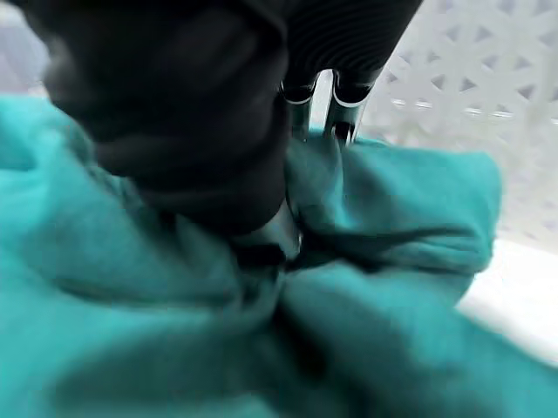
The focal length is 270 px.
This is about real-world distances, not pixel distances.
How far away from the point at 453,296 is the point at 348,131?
0.070m

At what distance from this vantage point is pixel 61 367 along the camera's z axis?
0.207 feet

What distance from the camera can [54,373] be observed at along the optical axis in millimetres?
63

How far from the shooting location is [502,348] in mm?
68

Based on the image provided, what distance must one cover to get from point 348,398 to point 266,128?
2.83 inches

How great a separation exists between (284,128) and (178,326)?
0.197 feet

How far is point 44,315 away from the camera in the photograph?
0.073 meters

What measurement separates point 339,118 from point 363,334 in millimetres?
82

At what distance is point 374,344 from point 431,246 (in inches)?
1.49

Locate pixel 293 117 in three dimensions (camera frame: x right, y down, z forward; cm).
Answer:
(1.2, -4.4, 11.6)

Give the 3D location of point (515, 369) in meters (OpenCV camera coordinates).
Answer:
(0.059, 0.035, 0.064)

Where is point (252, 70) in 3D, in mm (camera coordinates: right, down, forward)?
(-3, -31, 56)

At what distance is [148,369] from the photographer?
68 mm

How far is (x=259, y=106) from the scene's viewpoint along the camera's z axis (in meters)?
0.062

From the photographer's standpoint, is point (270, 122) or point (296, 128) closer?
point (270, 122)

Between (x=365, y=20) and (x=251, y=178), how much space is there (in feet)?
0.173

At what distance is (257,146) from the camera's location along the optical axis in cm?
6.9

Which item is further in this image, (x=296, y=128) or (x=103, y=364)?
(x=296, y=128)

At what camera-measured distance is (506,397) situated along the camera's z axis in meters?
0.061

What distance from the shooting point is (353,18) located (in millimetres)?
74

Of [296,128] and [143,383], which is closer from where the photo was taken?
[143,383]
